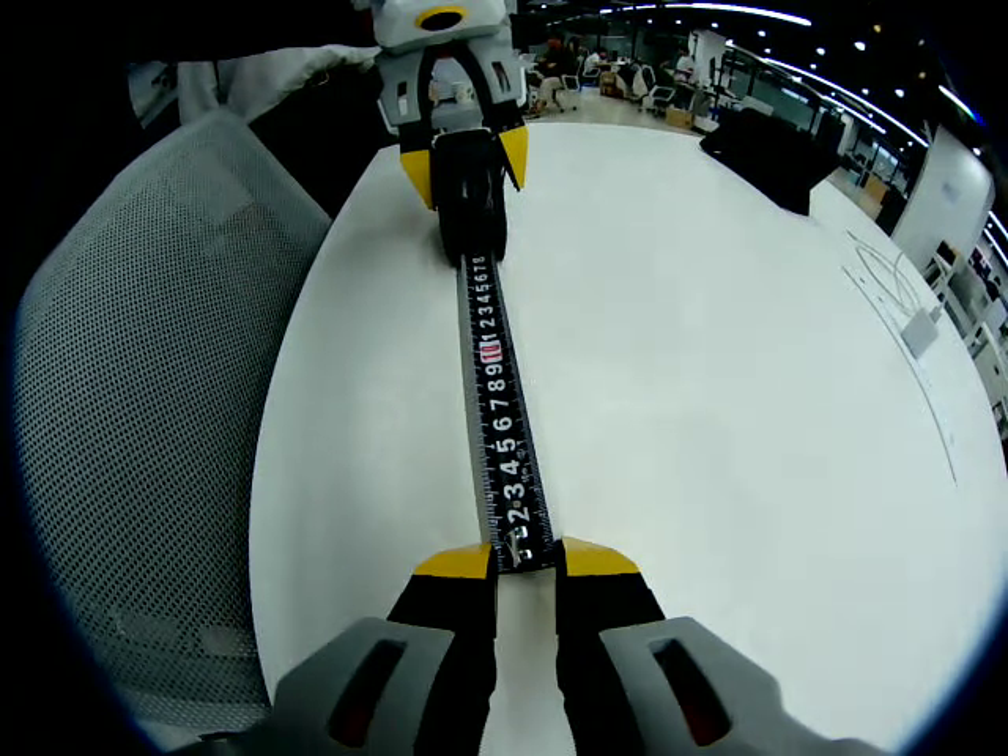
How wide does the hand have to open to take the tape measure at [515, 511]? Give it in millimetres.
About 24 millimetres.

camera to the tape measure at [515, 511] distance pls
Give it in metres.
About 0.127 metres.

